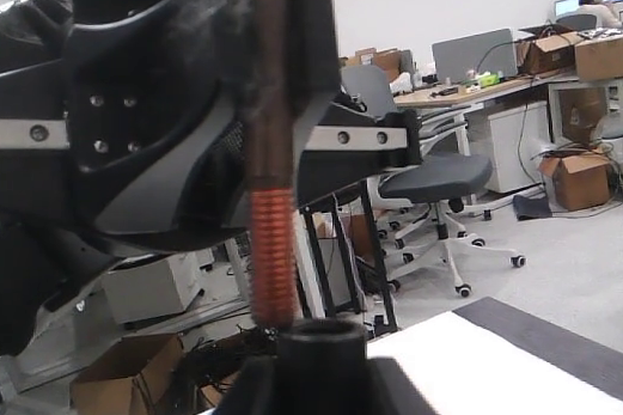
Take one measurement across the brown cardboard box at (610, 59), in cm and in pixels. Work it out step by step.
Real size ≈ 20.1 cm
Endpoints: (607, 39), (613, 77)
Apparent size = √((613 − 607)² + (77 − 39)²) = 38 px
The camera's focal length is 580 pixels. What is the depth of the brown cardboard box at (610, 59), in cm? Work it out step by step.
Distance = focal length × real size ÷ apparent size = 580 × 20.1 ÷ 38 = 306.8 cm
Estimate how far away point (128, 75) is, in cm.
14.6
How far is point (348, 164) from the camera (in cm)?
19.9
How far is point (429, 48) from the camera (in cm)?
453.4
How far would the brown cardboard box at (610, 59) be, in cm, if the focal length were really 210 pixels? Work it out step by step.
Distance = focal length × real size ÷ apparent size = 210 × 20.1 ÷ 38 = 111.1 cm
